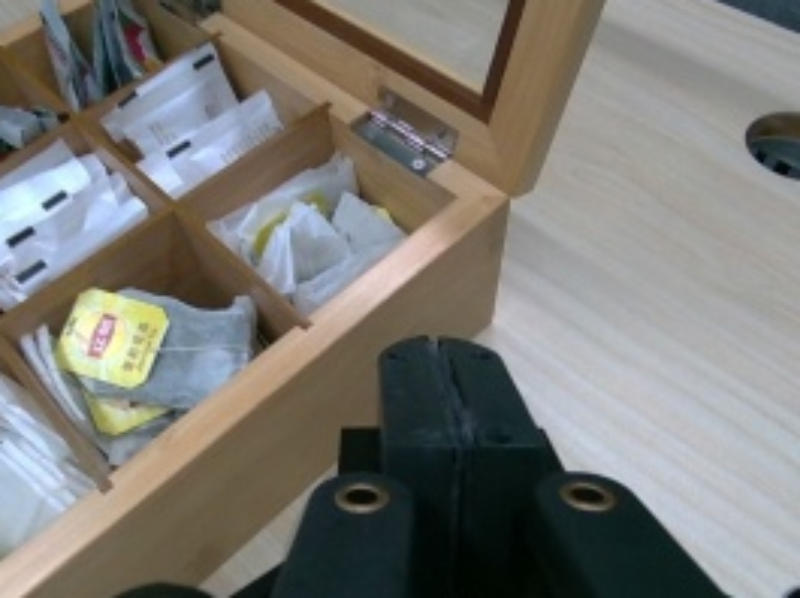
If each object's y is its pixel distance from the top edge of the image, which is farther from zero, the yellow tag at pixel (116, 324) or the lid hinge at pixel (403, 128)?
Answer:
the yellow tag
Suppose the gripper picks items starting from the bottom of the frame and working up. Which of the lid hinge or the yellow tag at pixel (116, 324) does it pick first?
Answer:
the yellow tag
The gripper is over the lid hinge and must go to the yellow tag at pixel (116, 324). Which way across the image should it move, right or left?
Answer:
left
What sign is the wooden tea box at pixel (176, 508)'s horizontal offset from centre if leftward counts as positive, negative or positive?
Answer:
positive
